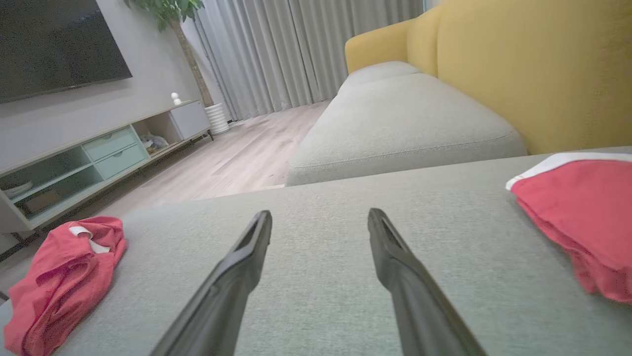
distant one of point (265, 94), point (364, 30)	point (265, 94)
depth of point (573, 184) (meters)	0.20
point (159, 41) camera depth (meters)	2.70
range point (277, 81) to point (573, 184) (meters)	3.75
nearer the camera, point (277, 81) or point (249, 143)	point (249, 143)
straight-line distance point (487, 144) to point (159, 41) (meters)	3.49
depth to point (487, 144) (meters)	0.50
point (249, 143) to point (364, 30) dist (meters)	2.07
